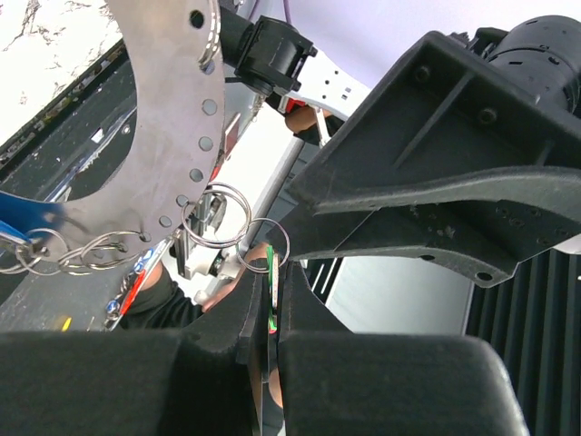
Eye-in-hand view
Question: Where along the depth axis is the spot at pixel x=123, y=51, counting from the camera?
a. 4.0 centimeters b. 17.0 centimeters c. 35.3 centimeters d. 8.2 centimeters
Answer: c

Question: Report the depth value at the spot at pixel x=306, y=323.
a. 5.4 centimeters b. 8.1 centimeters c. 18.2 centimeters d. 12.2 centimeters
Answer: b

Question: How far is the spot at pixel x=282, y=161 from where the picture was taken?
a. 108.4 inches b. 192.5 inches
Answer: a

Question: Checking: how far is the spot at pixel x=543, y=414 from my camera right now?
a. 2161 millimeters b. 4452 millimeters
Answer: a

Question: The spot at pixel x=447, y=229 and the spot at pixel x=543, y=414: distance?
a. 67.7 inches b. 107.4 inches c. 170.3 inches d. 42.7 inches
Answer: b

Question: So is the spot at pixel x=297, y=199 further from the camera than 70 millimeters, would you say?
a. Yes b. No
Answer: a

